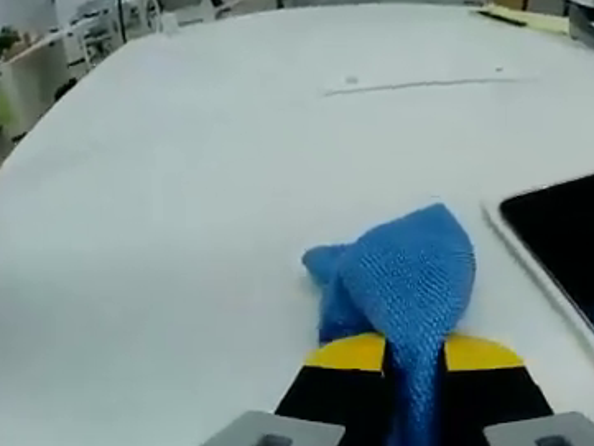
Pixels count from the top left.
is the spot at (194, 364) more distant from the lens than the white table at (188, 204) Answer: Nope
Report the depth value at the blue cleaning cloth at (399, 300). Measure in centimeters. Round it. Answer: About 11 centimeters.
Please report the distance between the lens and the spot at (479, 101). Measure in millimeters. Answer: Close to 295 millimeters.
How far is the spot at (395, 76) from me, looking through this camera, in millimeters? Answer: It's roughly 355 millimeters from the lens.
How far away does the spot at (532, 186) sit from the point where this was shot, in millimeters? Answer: 194 millimeters or so.
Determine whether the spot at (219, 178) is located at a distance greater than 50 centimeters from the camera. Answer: Nope
